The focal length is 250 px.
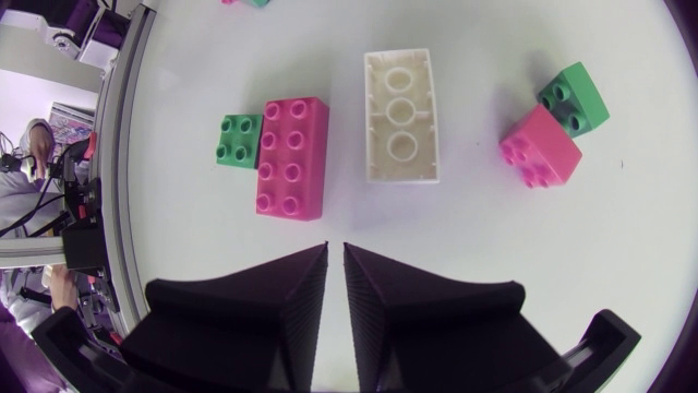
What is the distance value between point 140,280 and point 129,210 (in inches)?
3.29

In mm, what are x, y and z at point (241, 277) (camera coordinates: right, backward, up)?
(-31, -69, -29)

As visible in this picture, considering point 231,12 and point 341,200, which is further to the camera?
point 231,12

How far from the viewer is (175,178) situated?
7.09 inches

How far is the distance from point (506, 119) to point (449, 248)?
2.93 inches

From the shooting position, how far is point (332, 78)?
0.138 metres

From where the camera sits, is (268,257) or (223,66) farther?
(223,66)

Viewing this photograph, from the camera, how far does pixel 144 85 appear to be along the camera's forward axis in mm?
217

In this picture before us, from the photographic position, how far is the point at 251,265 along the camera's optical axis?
0.495 feet

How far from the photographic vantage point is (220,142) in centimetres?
13.9

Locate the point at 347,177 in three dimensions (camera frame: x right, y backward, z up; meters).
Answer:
(0.004, -0.133, 0.003)

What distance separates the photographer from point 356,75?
5.25 inches

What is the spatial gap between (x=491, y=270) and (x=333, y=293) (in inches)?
3.48

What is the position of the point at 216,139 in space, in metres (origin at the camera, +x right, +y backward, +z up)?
(-0.091, -0.165, 0.033)

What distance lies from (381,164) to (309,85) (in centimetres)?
7.2

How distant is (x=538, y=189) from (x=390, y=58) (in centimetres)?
10.2

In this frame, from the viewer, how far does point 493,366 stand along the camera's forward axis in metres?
0.034

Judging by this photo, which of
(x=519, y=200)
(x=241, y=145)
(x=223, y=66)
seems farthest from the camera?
(x=223, y=66)

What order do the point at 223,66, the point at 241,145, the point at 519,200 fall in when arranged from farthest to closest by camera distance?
the point at 223,66 > the point at 241,145 > the point at 519,200

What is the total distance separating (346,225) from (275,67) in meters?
0.113

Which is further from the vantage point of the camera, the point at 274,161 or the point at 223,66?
the point at 223,66

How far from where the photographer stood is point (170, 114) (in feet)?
0.619

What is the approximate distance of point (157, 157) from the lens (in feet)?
0.632
